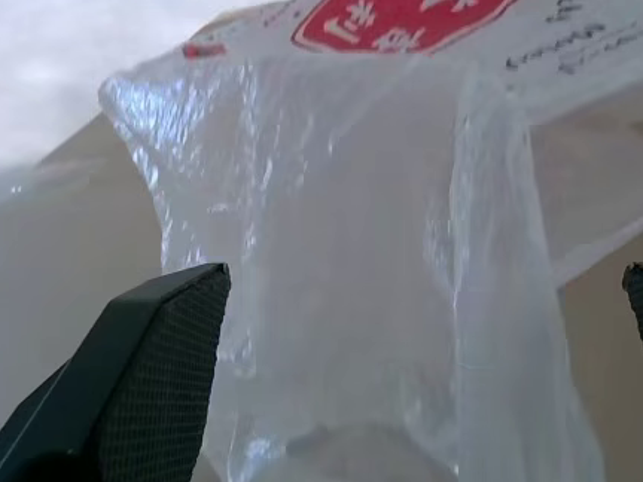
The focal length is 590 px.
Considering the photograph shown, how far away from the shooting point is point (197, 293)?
0.089 metres

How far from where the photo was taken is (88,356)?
0.069m

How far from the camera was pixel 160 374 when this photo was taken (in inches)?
2.91

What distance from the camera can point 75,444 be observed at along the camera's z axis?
59 millimetres

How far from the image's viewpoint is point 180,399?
0.081 meters

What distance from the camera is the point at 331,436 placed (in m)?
0.163

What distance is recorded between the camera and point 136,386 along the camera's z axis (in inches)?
2.67

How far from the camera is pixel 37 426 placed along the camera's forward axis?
62 mm

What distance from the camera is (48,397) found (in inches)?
2.54
